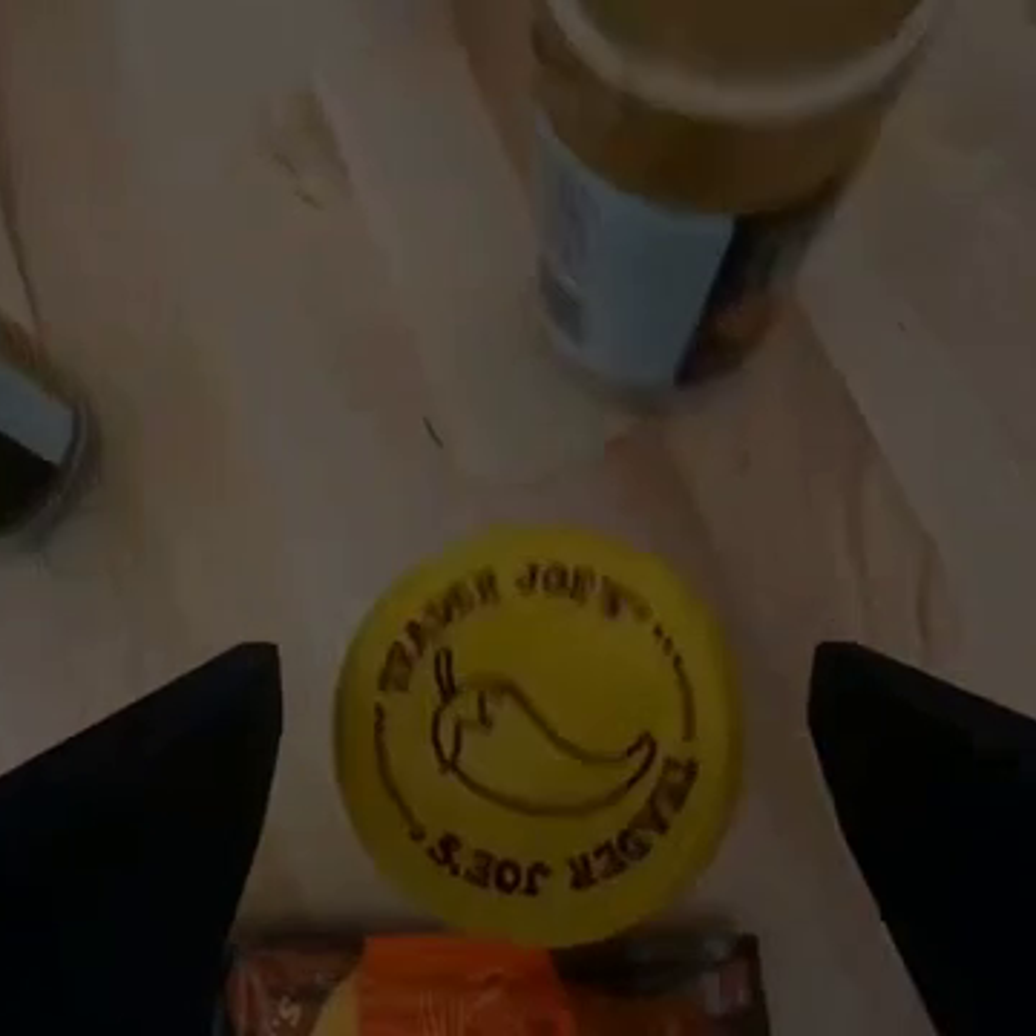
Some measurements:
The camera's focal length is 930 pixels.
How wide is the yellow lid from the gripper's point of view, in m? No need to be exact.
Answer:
0.05
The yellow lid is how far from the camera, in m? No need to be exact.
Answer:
0.11
